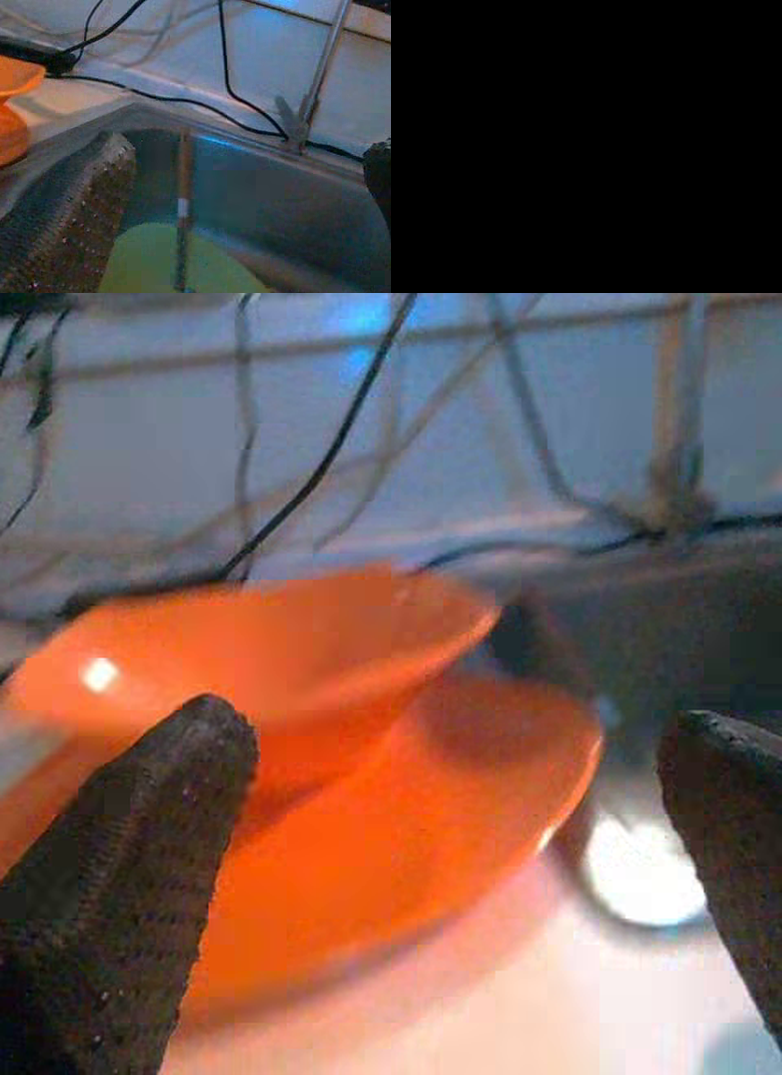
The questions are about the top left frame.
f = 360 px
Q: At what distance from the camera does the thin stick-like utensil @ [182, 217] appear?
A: Depth: 50.9 centimetres.
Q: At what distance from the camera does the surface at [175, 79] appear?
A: Depth: 63.2 centimetres.
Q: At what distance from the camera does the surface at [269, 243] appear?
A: Depth: 55.6 centimetres.
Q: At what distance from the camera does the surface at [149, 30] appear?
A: Depth: 61.0 centimetres.
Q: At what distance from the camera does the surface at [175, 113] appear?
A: Depth: 58.2 centimetres.
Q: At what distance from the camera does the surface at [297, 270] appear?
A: Depth: 54.4 centimetres.
